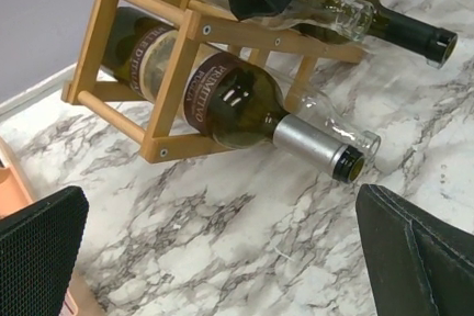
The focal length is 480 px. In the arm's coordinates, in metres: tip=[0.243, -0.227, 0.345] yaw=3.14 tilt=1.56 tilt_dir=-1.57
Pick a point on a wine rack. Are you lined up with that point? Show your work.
Wine rack: at (209, 25)
Going straight down, the gripper lands: below the picture
Error right in the picture: about -0.031 m
Error up in the picture: about 0.215 m
Picture right, in the arm's axes = (cos(yaw), sin(yaw)) = (cos(3.14), sin(3.14)) = (-1.000, 0.002)
Picture up, in the arm's axes = (-sin(yaw), cos(yaw)) = (-0.002, -1.000)
Move = error right * picture right + error up * picture up = -0.031 * (-1.000, 0.002) + 0.215 * (-0.002, -1.000) = (0.031, -0.215) m
Goal = tip + move = (0.243, -0.227) + (0.031, -0.215) = (0.274, -0.442) m
Distance to move = sqrt(0.031^2 + (-0.215)^2) = 0.217 m
Lined up (within 0.02 m)? 0.217 >= 0.02, so no
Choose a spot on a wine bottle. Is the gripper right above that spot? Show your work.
Wine bottle: at (428, 41)
Going straight down, the gripper lands: below the picture
Error right in the picture: about 0.148 m
Error up in the picture: about 0.242 m
Picture right, in the arm's axes = (cos(yaw), sin(yaw)) = (cos(3.14), sin(3.14)) = (-1.000, 0.002)
Picture up, in the arm's axes = (-sin(yaw), cos(yaw)) = (-0.002, -1.000)
Move = error right * picture right + error up * picture up = 0.148 * (-1.000, 0.002) + 0.242 * (-0.002, -1.000) = (-0.148, -0.242) m
Goal = tip + move = (0.243, -0.227) + (-0.148, -0.242) = (0.095, -0.469) m
Distance to move = sqrt((-0.148)^2 + (-0.242)^2) = 0.284 m
Lined up (within 0.02 m)? 0.284 >= 0.02, so no
